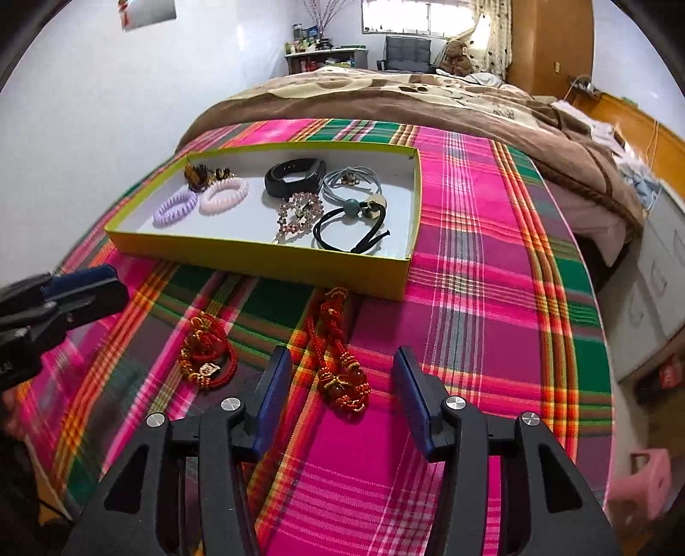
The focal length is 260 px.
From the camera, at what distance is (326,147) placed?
23.2 centimetres

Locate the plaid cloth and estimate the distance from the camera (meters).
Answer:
(471, 256), 0.166 meters

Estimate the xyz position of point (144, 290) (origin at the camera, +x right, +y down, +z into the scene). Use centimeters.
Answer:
(-15.6, 0.3, 16.7)

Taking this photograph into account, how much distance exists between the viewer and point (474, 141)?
31.2 centimetres

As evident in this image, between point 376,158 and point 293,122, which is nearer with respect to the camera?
point 376,158

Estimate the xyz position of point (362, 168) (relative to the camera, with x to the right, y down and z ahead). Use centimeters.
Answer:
(1.9, -10.4, 21.5)

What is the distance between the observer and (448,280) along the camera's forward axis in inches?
6.12

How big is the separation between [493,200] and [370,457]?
0.235 m

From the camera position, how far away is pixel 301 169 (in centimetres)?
24.8

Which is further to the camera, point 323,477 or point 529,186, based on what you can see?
point 529,186

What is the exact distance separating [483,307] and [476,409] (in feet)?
0.275

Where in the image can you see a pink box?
(642, 483)

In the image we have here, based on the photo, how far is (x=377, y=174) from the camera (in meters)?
0.232

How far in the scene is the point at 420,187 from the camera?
0.166 metres

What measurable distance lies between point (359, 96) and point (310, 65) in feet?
6.995

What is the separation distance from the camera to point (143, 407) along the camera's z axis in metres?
0.109

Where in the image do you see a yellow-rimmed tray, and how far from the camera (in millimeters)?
(266, 261), 147 millimeters

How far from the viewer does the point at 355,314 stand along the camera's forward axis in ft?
0.475

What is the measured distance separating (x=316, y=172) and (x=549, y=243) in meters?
0.213

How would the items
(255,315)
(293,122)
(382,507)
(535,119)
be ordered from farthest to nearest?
(535,119) → (293,122) → (255,315) → (382,507)
